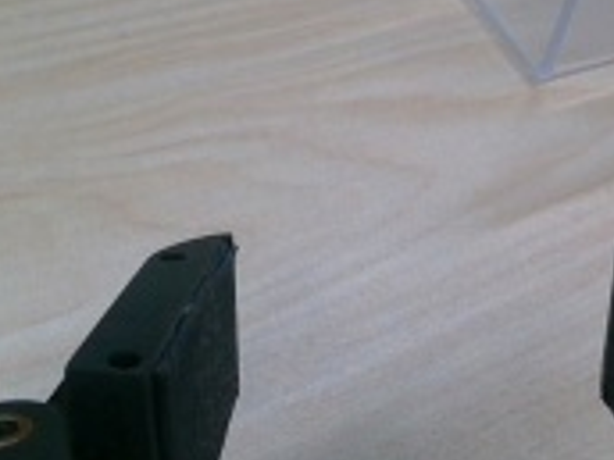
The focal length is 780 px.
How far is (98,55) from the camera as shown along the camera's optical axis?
18.3 cm

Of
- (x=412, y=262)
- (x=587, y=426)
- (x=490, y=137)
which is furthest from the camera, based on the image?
(x=490, y=137)

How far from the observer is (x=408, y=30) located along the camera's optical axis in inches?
7.61

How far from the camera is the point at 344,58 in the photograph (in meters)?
0.186

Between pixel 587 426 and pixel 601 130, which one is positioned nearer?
pixel 587 426

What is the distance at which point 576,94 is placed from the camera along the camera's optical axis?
0.183 m

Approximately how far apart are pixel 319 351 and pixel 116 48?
0.293 feet

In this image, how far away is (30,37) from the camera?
0.185 m

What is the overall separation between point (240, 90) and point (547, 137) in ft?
0.229

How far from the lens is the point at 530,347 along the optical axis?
0.465ft

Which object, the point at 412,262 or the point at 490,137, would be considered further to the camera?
the point at 490,137

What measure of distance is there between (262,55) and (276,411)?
0.089m

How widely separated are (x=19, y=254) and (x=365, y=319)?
2.60 inches

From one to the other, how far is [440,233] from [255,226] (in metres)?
0.037

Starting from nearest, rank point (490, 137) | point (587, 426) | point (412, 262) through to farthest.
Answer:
point (587, 426), point (412, 262), point (490, 137)

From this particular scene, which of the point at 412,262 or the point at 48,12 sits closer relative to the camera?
the point at 412,262

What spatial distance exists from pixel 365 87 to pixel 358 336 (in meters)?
0.065

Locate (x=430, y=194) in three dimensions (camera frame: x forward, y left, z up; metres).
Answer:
(0.163, -0.026, 0.007)

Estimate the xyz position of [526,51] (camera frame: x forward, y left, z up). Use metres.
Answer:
(0.190, -0.054, 0.043)

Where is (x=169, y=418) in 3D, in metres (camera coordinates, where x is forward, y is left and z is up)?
(0.072, 0.013, -0.018)

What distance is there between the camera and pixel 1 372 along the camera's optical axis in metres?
0.136

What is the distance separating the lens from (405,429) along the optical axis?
0.132m

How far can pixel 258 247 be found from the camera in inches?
6.04
